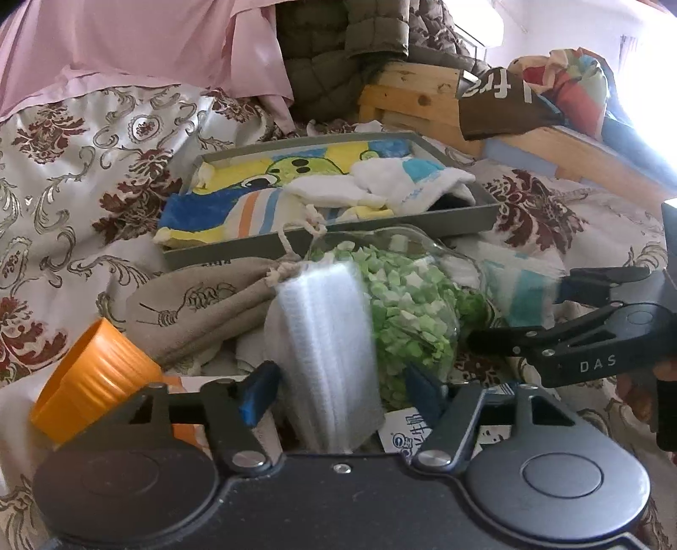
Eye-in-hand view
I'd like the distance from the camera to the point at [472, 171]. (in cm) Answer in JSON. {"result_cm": 44.1}
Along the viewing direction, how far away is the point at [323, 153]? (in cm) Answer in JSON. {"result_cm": 46.0}
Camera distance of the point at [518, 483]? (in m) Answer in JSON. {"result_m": 0.047}
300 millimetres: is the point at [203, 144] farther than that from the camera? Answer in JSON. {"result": true}
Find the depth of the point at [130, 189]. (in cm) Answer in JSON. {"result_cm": 32.8}
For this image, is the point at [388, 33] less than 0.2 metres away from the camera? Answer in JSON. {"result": false}
